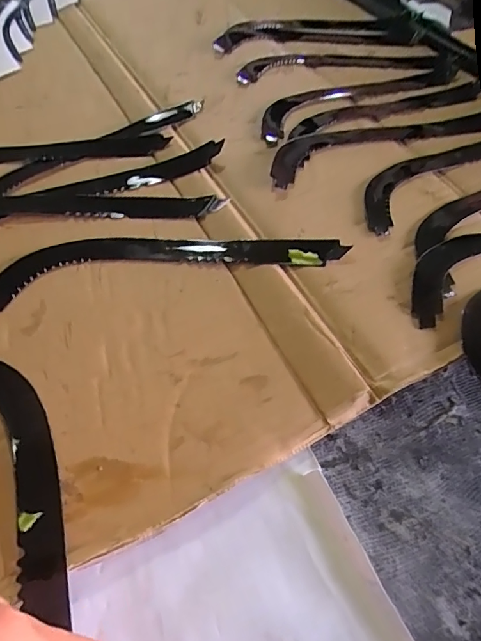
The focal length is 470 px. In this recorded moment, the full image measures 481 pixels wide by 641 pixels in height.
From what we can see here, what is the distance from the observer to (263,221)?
314 mm

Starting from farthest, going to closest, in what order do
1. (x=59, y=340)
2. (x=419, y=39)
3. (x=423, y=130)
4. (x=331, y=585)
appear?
(x=419, y=39) → (x=423, y=130) → (x=59, y=340) → (x=331, y=585)

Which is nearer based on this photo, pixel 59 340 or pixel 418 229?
pixel 59 340

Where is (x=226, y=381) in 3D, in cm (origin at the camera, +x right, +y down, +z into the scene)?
(-0.7, 3.2, 24.3)

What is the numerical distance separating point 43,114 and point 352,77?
0.277 metres

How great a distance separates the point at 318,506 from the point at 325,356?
0.248ft

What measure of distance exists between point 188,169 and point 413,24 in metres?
0.326

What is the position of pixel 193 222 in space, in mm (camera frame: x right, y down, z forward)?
(-31, -65, 310)

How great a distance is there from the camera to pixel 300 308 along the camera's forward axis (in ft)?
0.883

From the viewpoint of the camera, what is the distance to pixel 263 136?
363 millimetres

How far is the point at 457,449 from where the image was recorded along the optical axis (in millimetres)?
238

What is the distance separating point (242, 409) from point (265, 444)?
2.1cm

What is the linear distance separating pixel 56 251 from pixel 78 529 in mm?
165

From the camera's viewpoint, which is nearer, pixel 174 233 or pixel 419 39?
pixel 174 233

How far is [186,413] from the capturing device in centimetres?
23.1

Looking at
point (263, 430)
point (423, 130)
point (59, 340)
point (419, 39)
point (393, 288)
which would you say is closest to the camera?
point (263, 430)

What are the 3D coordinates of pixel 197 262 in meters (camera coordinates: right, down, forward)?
(-0.027, -0.036, 0.292)

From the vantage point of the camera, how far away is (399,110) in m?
0.403

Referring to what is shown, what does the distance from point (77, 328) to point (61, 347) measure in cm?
1.3

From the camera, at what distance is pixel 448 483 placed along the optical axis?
228 millimetres

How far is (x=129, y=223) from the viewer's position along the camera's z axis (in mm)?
306

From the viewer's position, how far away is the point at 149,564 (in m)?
0.201

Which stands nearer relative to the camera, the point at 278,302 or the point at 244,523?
the point at 244,523
